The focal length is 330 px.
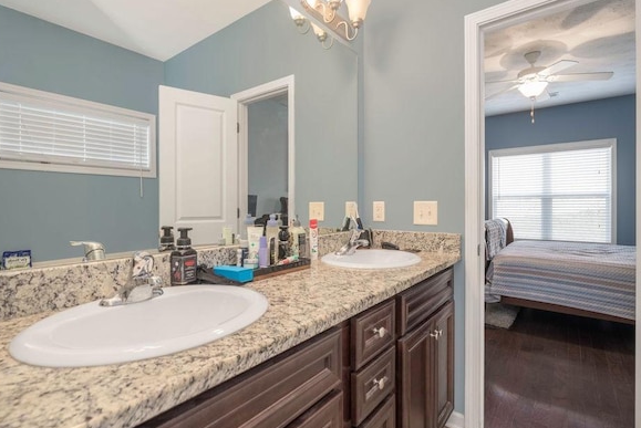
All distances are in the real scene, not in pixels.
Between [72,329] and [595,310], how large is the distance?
11.4 ft

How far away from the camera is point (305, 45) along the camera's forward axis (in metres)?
1.65

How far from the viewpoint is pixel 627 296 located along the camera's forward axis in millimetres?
2605

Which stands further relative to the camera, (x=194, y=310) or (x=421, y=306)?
(x=421, y=306)

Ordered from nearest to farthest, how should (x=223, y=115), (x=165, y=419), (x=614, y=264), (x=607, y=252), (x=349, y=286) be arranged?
1. (x=165, y=419)
2. (x=349, y=286)
3. (x=223, y=115)
4. (x=614, y=264)
5. (x=607, y=252)

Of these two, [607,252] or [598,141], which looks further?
[598,141]

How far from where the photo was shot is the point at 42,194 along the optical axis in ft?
2.67

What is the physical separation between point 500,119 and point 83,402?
614cm

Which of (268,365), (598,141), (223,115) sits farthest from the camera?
(598,141)

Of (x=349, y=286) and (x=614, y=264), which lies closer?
(x=349, y=286)

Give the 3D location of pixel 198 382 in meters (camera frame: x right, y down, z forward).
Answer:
(-0.18, 0.25, 0.50)

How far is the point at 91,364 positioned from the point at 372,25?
2075 mm

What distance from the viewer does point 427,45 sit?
172cm

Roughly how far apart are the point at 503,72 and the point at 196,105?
3.70 meters

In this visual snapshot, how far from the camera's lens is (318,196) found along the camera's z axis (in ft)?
5.77

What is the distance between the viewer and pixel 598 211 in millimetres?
4624

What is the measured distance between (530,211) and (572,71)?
2261 mm

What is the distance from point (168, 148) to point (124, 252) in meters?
0.35

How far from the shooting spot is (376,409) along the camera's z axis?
1.01 metres

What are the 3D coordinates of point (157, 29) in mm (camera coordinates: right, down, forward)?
(-516, -586, 1035)

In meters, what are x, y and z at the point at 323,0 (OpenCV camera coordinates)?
(0.02, -1.12, 1.71)

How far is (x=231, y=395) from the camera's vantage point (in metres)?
0.57

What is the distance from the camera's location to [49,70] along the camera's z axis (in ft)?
2.68
